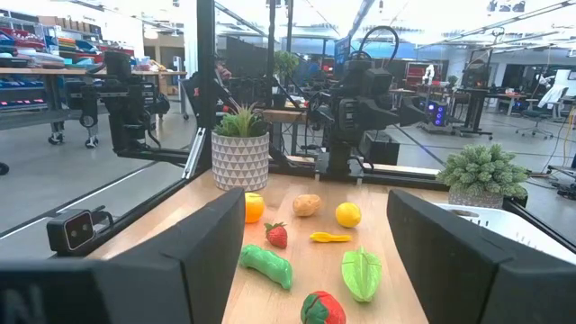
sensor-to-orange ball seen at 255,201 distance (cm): 51.3
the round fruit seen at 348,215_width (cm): 4.2
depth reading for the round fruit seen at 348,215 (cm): 51.0
